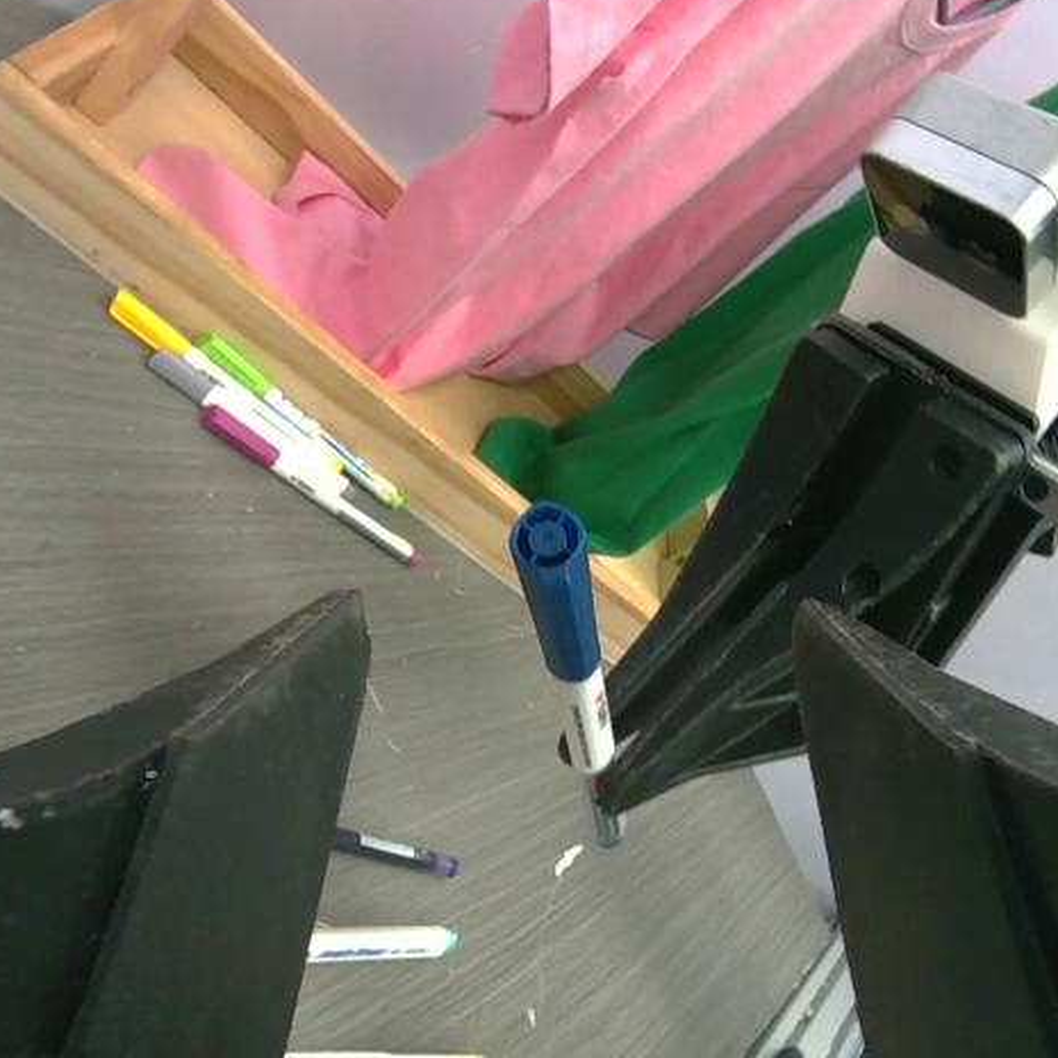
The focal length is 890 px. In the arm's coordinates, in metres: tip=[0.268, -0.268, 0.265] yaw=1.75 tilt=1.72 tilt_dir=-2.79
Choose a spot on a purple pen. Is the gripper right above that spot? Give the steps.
Purple pen: pixel (356, 842)
Going straight down, the gripper lands at: (578, 616)
Gap right in the image ≈ 0.119 m (as if seen from straight overhead; perspective puts the point's pixel left of the landing spot)
Gap up in the image ≈ 0.109 m (as if seen from straight overhead; perspective puts the point's pixel below the landing spot)
Image right, in the arm's axes = (cos(yaw), sin(yaw)) = (cos(1.75), sin(1.75)) = (-0.178, 0.984)
Image up, in the arm's axes = (-sin(yaw), cos(yaw)) = (-0.984, -0.178)
Move = gap right × image right + gap up × image up = 0.119 × (-0.178, 0.984) + 0.109 × (-0.984, -0.178) = (-0.128, 0.098) m
Target = tip + move = (0.268, -0.268) + (-0.128, 0.098) = (0.140, -0.170) m
Distance to move = √((-0.128)² + 0.098²) = 0.161 m
Lined up (within 0.02 m)? 0.161 ≥ 0.02, so no
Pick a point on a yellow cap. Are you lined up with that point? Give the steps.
Yellow cap: pixel (149, 328)
Going straight down, the gripper lands at: (578, 616)
Gap right in the image ≈ -0.073 m
Gap up in the image ≈ 0.294 m
Image right, in the arm's axes = (cos(yaw), sin(yaw)) = (cos(1.75), sin(1.75)) = (-0.178, 0.984)
Image up, in the arm's axes = (-sin(yaw), cos(yaw)) = (-0.984, -0.178)
Move = gap right × image right + gap up × image up = -0.073 × (-0.178, 0.984) + 0.294 × (-0.984, -0.178) = (-0.276, -0.124) m
Target = tip + move = (0.268, -0.268) + (-0.276, -0.124) = (-0.008, -0.392) m
Distance to move = √((-0.276)² + (-0.124)²) = 0.303 m
Lined up (within 0.02 m)? 0.303 ≥ 0.02, so no
